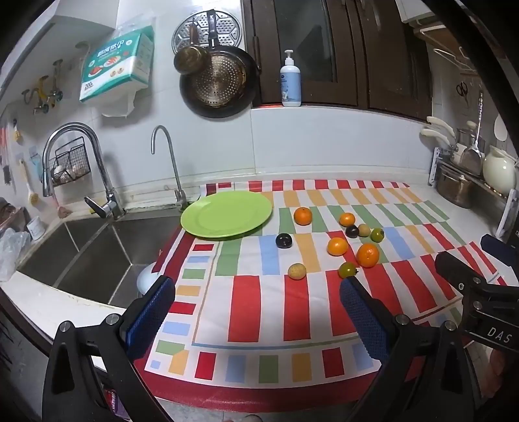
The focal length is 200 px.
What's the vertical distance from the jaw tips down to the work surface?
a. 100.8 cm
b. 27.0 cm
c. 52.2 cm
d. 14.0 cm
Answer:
d.
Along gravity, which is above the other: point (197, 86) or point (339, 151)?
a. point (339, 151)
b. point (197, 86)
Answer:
b.
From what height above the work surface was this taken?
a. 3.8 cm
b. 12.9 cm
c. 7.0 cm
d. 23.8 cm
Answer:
d.
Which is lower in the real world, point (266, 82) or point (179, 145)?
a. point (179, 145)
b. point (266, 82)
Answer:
a.
